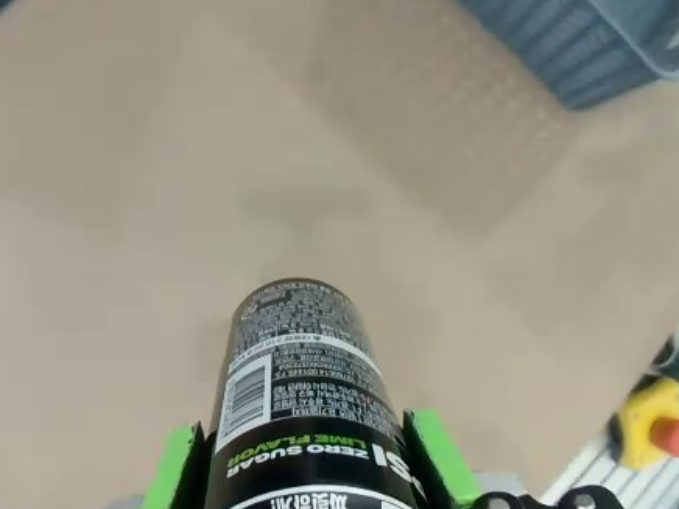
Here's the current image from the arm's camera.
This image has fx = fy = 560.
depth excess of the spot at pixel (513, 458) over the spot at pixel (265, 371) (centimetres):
26.1
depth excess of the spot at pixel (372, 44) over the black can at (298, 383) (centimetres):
28.3
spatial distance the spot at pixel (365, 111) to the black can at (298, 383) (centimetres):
31.1
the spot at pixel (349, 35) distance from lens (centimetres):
41.1
